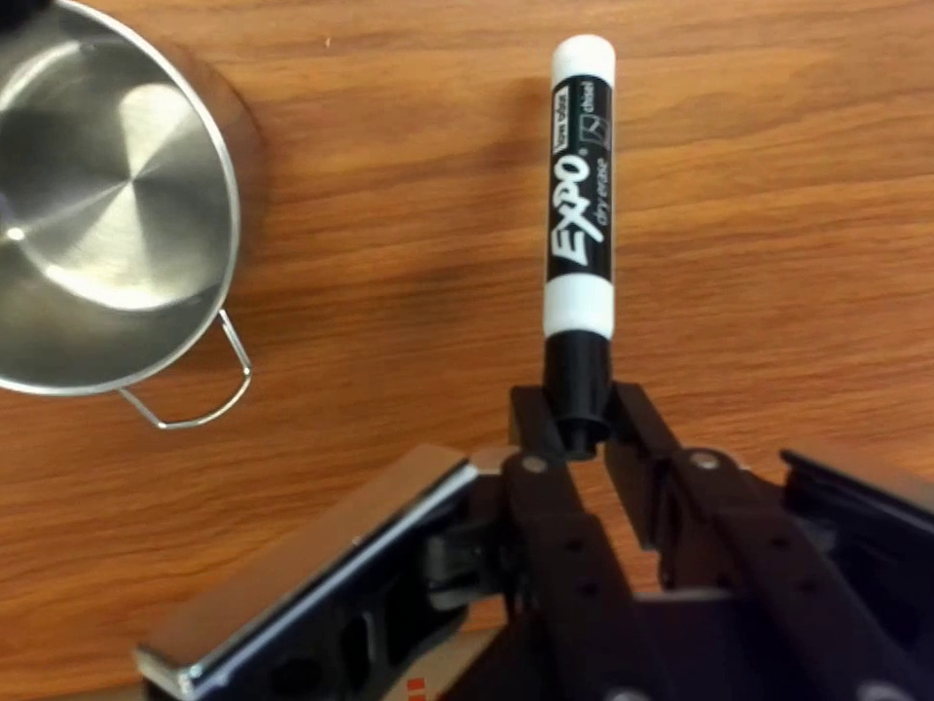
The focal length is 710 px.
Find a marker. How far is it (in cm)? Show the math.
Location: (581, 137)
Opposite edges: (547, 247), (612, 247)
Size in pixels = 612 - 547 = 65 px
True size ≈ 1.6 cm
Depth = focal length · true size / size in pixels = 710 · 1.6 / 65 = 17.5 cm
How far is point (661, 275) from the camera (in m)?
0.277
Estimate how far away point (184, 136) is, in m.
0.237
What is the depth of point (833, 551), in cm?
11.4
